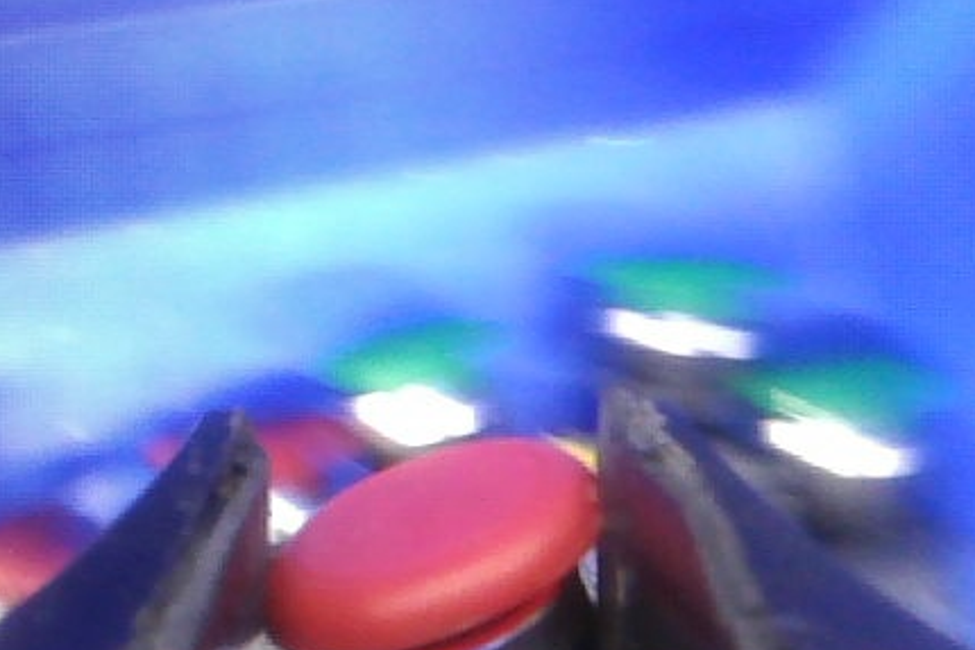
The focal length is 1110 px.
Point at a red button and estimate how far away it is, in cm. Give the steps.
Position in the image: (443, 542)
Opposite edges: (271, 615), (593, 483)
Size in the image = √((593 - 271)² + (615 - 483)²) = 348 px
True size ≈ 3.0 cm
Distance = focal length · true size / size in the image = 1110 · 3.0 / 348 = 9.6 cm
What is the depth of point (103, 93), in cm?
25.8
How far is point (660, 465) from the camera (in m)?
0.084
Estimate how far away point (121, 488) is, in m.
0.239
